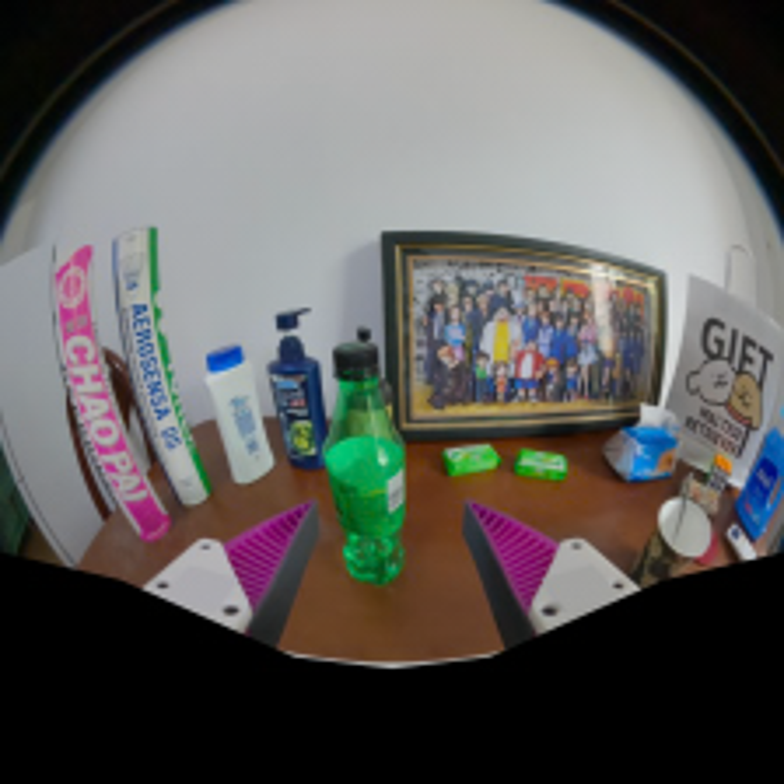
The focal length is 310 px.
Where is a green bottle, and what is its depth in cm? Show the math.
Pixel: (362, 449)
Endpoints: (327, 456), (404, 456)
Span in the image = 404 - 327 = 77 px
Physical span ≈ 5.7 cm
Distance = focal length · physical span / span in the image = 310 · 5.7 / 77 = 22.9 cm
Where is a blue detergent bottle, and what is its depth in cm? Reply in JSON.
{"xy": [295, 379], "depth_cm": 40.1}
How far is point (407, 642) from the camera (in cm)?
21.2
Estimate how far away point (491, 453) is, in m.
0.459
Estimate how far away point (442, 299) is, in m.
0.480
